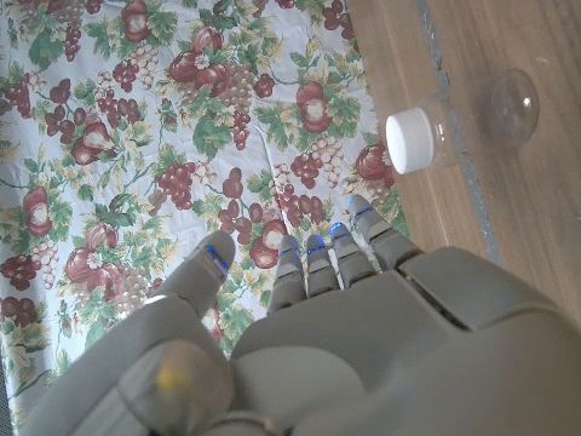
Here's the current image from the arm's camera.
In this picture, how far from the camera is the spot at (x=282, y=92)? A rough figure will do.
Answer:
544 mm
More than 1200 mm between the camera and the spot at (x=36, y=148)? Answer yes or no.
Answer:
No
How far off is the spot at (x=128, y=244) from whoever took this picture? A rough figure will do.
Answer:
558 mm
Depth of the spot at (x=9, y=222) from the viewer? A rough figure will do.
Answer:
597 mm
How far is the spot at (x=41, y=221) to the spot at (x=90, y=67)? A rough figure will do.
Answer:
312 mm
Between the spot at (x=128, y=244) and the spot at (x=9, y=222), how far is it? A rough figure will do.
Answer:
255 mm
